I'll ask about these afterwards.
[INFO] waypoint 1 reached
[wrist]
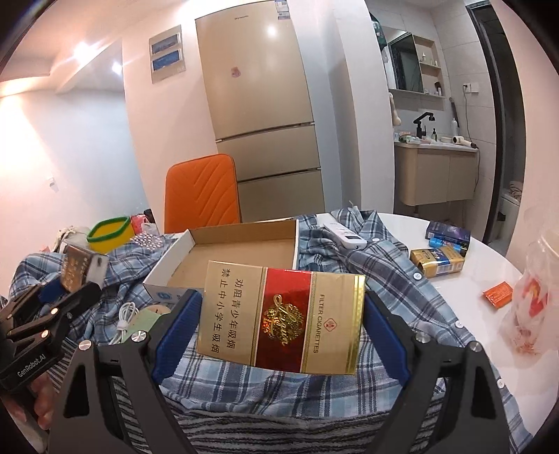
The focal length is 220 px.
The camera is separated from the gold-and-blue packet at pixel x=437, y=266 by 249 mm.
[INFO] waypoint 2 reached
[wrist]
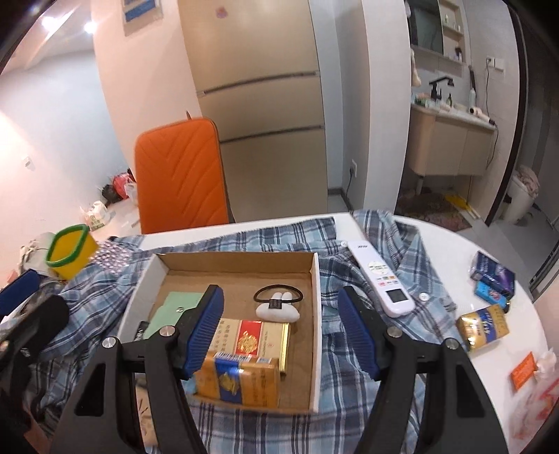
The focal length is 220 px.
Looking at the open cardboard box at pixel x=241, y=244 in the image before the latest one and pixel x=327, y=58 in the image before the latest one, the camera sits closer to the open cardboard box at pixel x=241, y=244 in the image before the latest one.
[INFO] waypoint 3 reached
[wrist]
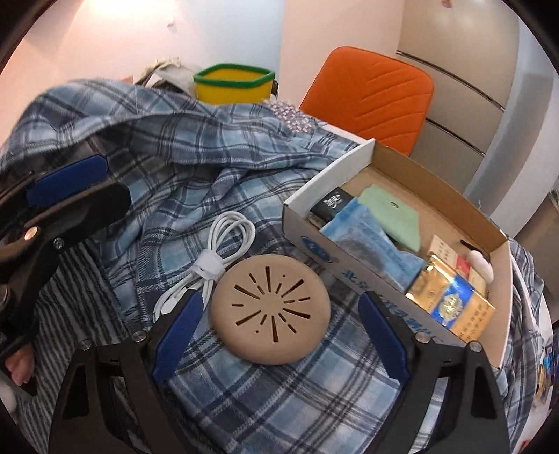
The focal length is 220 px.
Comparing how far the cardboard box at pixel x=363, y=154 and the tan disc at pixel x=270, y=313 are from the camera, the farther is the cardboard box.
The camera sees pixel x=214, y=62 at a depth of 1977 mm.
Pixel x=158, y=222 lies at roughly 162 mm from the camera.
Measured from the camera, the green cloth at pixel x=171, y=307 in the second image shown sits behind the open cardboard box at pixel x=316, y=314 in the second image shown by 41 mm.
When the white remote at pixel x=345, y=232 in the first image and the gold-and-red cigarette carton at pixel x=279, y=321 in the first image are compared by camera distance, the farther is the white remote.
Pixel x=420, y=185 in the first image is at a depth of 1174 mm.
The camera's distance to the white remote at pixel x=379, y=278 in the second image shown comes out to 238 mm.
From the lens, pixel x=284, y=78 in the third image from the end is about 881 mm away.
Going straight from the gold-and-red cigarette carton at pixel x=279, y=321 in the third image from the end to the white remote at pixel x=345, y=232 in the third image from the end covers 295 mm.
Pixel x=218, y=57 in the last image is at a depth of 1960 mm.
